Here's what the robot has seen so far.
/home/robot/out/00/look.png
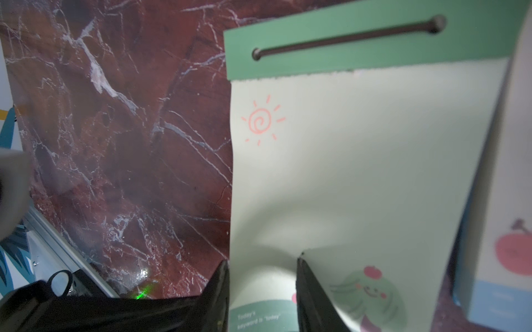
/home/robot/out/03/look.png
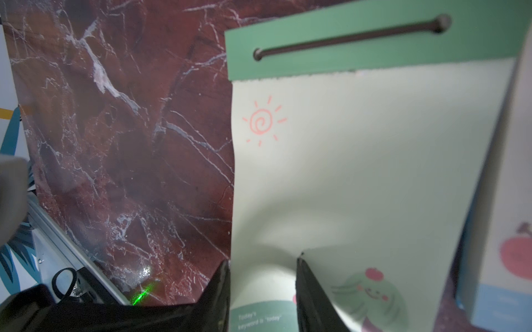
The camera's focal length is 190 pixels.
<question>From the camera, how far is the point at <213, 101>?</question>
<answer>~115 mm</answer>
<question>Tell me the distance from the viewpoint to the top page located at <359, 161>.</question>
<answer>~73 mm</answer>
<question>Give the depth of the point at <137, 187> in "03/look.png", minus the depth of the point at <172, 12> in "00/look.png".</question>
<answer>60 mm</answer>
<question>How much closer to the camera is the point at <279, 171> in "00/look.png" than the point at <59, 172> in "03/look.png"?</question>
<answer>167 mm</answer>
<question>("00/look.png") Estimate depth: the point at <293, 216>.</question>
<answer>~91 mm</answer>
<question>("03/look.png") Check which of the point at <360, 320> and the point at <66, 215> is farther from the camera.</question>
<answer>the point at <66, 215></answer>
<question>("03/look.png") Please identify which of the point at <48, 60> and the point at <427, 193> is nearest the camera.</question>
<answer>the point at <427, 193></answer>
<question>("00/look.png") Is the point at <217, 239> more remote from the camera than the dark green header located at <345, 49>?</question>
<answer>yes</answer>
